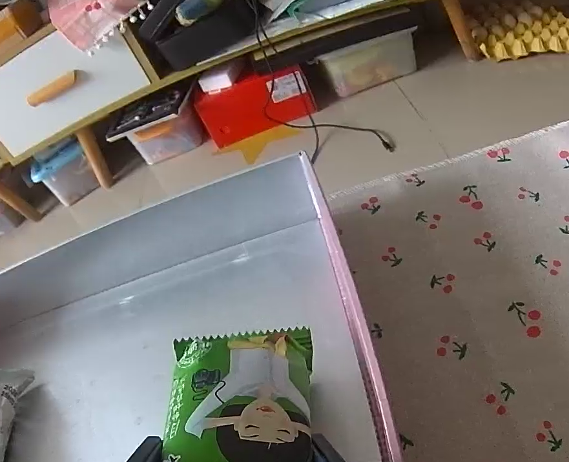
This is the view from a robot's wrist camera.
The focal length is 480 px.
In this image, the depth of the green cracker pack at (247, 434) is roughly 11.9 cm.
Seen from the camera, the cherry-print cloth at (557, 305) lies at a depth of 18.6 cm.
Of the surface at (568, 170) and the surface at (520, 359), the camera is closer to the surface at (520, 359).
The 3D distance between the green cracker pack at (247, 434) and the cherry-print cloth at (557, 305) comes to 14.9 cm.
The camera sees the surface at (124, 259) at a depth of 26.4 cm.
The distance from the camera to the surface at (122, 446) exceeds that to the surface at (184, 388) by 6.4 cm.
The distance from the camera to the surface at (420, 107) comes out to 90.6 cm.
